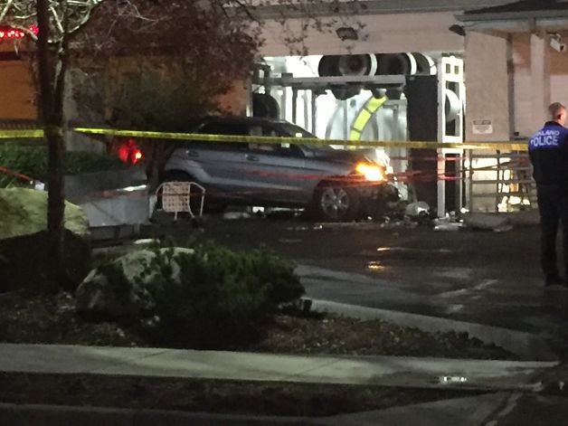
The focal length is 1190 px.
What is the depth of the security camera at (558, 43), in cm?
1966.4
